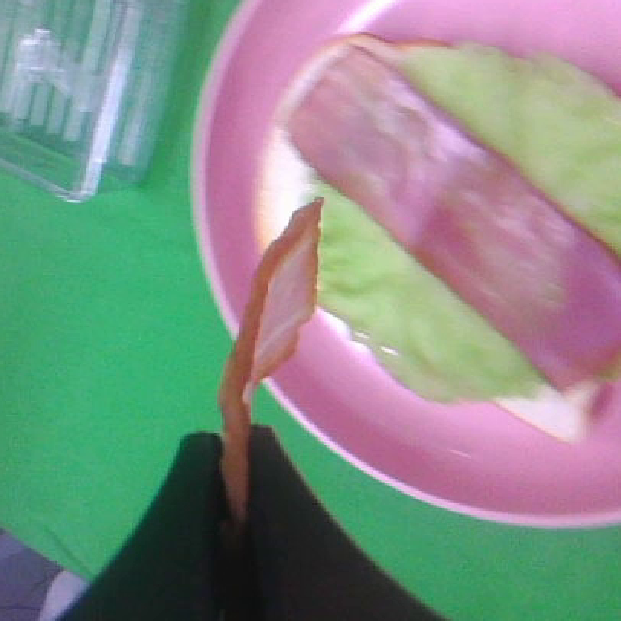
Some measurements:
Measured across, the bacon strip at <552, 288> comes to 1.6 inches.
The estimated length of the bacon strip at <552, 288> is 5.2 inches.
Measured in 3D, the distance from the bacon strip at <552, 288> to the round pink plate at <620, 13> is 3.6 inches.
